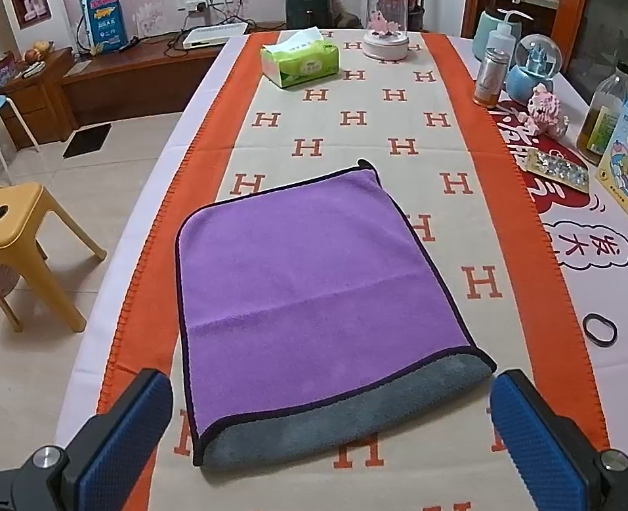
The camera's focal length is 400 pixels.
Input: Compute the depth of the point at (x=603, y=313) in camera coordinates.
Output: Maybe 40.5 centimetres.
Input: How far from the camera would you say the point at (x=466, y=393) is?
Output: The point at (x=466, y=393) sits about 36.1 centimetres away.
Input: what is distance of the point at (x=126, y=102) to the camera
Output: I'd say 205.8 centimetres.
